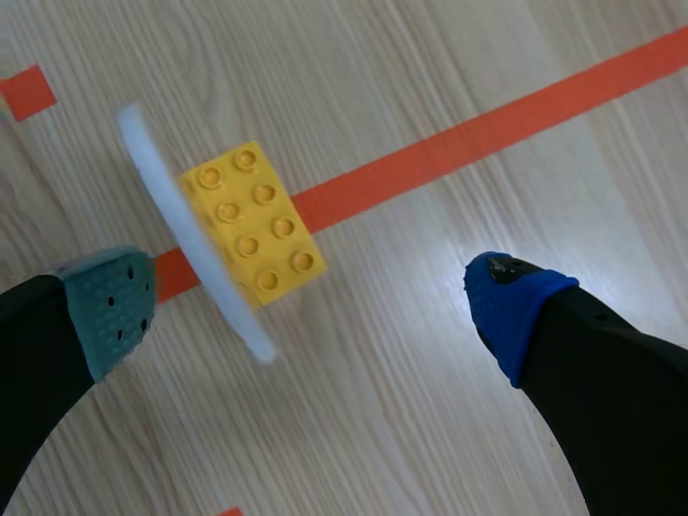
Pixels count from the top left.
- In this picture, how far from the camera is the spot at [33, 212] in cm? Round it.
= 19
- In this picture, how far from the camera is the spot at [478, 327] in cm? Round it.
= 11
- In this picture, how far from the camera is the spot at [124, 89] in cm? Round it.
= 19
- In this picture, how far from the camera is the spot at [17, 134] in cm? Round it.
= 19
- In this picture, how far from the camera is the spot at [417, 280] in cm? Round it.
= 20
- In this picture, how far from the camera is the spot at [663, 367] in cm? Round it.
= 6
- Range to the spot at [186, 406] in cm? Round it.
= 19
